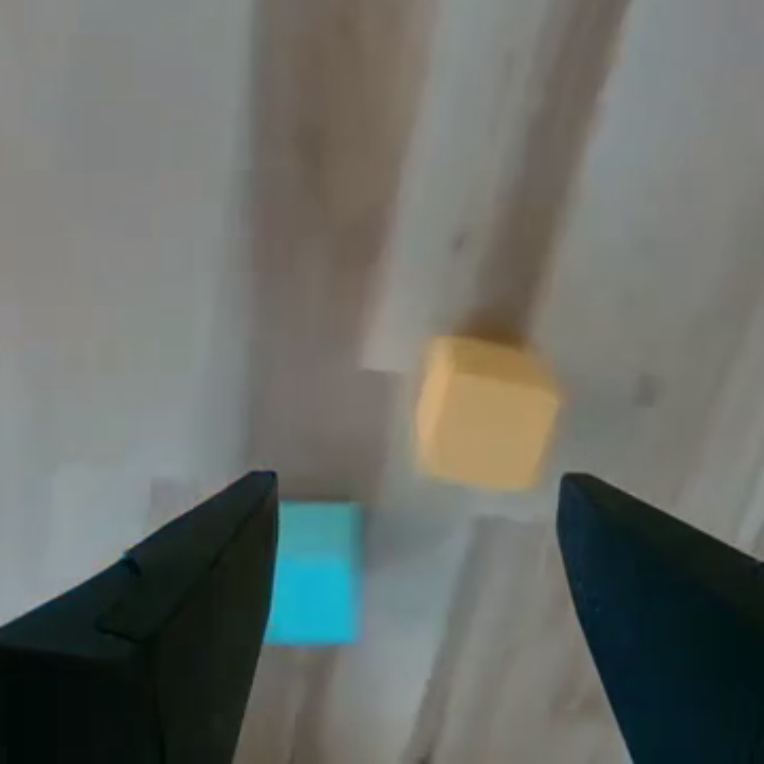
Seen from the camera, in which direction would pushing the teal block @ (317, 571) sideways never bring it nearer to the yellowish-orange block @ (487, 410): left or right?
A: right B: left
B
Viewing this photo on a small screen that starts at the top and scrolls down, which of the yellowish-orange block @ (487, 410) or the teal block @ (317, 571) comes into view last?
A: the teal block B: the yellowish-orange block
A
Between the claim that the teal block @ (317, 571) is further left than the yellowish-orange block @ (487, 410) and the claim that the yellowish-orange block @ (487, 410) is further left than the teal block @ (317, 571), which is mistaken, the first claim or the second claim?
A: the second claim B: the first claim
A
